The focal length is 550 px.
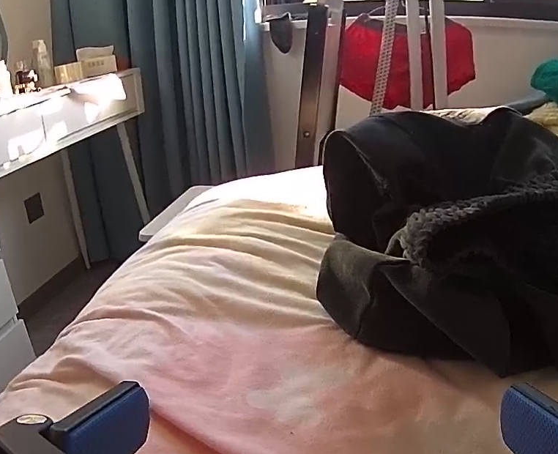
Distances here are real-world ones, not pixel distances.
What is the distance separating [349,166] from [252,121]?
151.2 centimetres

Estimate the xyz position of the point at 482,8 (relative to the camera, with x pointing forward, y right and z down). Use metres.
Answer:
(1.701, 0.688, -0.769)

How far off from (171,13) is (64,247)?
3.241ft

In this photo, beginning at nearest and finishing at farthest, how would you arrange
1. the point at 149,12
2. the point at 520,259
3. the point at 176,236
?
the point at 520,259 < the point at 176,236 < the point at 149,12

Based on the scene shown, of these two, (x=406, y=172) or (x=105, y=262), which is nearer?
(x=406, y=172)

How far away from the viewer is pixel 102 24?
1.954 m

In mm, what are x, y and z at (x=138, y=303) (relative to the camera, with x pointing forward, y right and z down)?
(511, -135, 72)

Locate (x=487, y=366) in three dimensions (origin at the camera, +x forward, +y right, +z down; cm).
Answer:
(35.7, 14.6, 9.8)

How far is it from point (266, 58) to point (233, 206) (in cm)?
134.0

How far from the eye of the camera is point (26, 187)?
1.873m

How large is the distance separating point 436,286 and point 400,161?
0.360 feet

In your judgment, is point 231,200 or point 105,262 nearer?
point 231,200

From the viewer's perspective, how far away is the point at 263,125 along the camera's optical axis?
75.66 inches

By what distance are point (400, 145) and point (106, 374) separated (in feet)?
0.956

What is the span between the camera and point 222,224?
0.649 metres

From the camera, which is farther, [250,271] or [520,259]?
[250,271]

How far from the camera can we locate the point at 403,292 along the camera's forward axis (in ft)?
1.213

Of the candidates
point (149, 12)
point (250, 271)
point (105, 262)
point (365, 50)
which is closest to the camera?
point (250, 271)

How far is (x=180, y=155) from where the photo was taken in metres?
2.016

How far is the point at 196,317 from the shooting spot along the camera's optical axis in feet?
1.552

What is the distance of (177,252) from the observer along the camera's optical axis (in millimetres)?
608

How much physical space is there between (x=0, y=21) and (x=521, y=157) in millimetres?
1802

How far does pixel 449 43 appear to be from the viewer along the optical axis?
4.459 ft
